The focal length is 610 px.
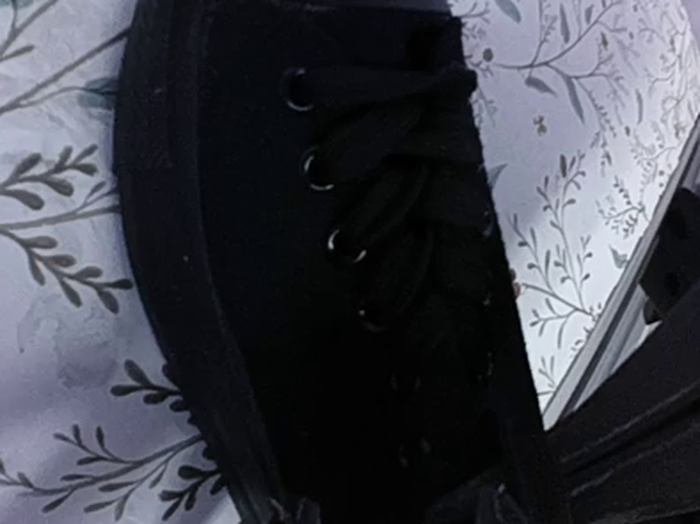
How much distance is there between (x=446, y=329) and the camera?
11.8 centimetres

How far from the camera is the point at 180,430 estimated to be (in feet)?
0.429

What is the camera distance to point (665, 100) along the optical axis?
1.338ft

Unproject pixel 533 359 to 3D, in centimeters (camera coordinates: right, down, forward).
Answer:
(7.4, 4.0, 23.6)

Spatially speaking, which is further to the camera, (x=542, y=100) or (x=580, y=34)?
(x=580, y=34)

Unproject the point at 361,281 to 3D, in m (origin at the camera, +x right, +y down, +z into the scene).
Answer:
(0.002, 0.004, 0.122)

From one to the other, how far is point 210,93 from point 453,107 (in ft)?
0.173

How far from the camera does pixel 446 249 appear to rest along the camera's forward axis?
0.121 metres

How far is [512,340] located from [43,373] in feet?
0.333

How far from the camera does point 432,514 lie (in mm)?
107

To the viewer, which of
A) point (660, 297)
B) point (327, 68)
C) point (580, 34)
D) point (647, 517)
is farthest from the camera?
point (580, 34)

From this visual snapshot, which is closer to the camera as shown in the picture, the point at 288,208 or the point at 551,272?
the point at 288,208

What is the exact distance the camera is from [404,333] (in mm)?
121

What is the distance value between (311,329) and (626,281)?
254 millimetres

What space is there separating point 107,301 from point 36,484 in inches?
1.63

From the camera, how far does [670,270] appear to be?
5.36 inches

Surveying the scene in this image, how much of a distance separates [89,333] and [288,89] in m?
0.064

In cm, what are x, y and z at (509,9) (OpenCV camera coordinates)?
(7.0, -11.2, 24.6)

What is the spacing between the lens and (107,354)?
0.120m

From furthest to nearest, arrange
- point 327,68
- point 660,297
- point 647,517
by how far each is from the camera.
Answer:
point 660,297, point 327,68, point 647,517

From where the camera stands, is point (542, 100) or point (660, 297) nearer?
point (660, 297)

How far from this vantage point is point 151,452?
0.126 meters

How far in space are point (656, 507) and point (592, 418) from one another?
2.0cm
